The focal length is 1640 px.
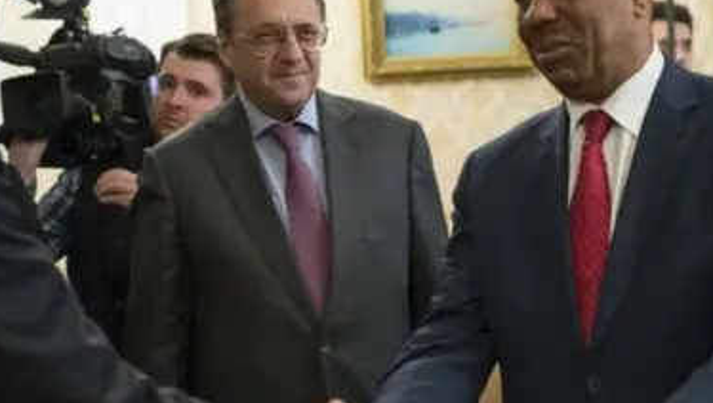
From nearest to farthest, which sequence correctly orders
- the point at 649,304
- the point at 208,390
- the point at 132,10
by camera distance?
the point at 649,304 < the point at 208,390 < the point at 132,10

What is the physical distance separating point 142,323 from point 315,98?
512 mm

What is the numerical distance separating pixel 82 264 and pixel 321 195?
644 millimetres

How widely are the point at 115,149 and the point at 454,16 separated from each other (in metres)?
2.24

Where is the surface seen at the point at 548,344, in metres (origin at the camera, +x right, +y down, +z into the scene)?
(0.24, 0.18, 2.10)

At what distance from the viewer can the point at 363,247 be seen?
2.82 meters

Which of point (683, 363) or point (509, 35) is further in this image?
point (509, 35)

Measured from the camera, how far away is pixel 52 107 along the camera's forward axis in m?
3.04

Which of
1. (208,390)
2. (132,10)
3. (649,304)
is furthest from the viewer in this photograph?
(132,10)

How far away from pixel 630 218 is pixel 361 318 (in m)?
0.83

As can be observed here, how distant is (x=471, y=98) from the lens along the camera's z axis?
531 cm

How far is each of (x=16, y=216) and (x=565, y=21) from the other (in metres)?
0.90

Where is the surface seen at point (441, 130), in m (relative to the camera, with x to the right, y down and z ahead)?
(0.28, -0.23, 5.33)

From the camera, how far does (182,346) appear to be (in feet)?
9.43

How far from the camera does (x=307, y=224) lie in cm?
287

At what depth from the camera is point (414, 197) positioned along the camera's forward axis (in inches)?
115

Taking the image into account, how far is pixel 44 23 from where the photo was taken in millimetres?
4644

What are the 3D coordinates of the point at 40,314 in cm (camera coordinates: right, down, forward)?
(-29, 10, 148)

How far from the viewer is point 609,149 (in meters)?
2.15

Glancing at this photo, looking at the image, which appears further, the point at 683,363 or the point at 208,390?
the point at 208,390

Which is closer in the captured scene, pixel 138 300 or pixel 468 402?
pixel 468 402

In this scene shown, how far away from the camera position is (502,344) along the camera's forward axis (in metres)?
2.18

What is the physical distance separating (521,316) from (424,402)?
0.19 m
